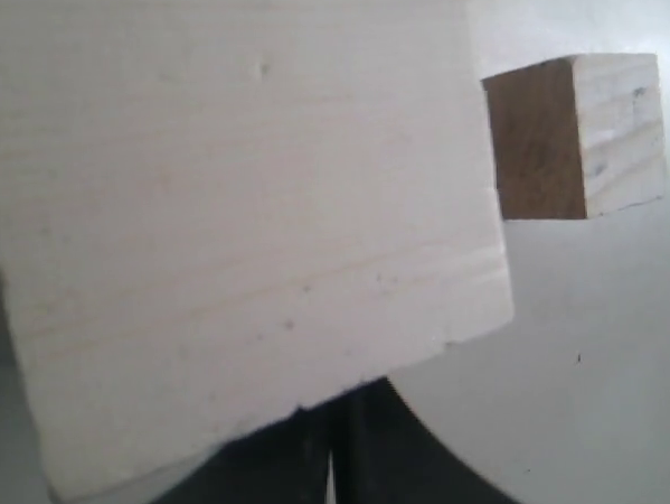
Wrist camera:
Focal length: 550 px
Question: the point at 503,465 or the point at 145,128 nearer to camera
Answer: point at 145,128

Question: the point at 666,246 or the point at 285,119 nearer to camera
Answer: point at 285,119

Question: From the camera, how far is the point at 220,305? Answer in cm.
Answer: 6.9

